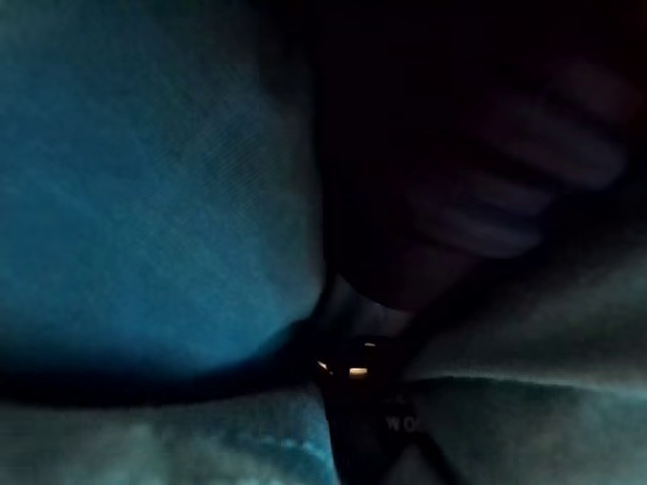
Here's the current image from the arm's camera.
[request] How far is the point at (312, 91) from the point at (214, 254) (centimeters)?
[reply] 4.0cm
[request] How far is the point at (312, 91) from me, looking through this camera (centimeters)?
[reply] 6.6cm
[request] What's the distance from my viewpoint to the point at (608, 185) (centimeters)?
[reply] 6.8cm
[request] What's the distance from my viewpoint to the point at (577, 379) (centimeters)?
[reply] 6.4cm
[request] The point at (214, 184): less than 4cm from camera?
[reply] no
